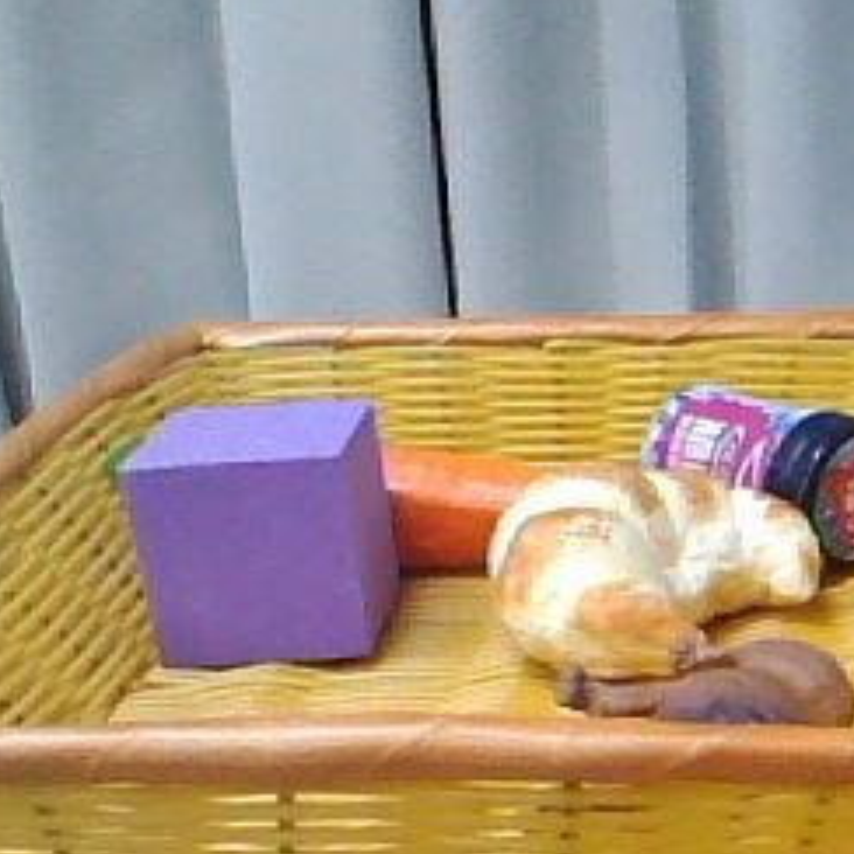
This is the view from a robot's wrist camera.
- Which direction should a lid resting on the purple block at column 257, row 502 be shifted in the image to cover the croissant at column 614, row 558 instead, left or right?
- Right.
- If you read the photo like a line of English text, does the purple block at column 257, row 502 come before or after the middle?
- Before.
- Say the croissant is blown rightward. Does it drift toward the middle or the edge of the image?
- The edge.
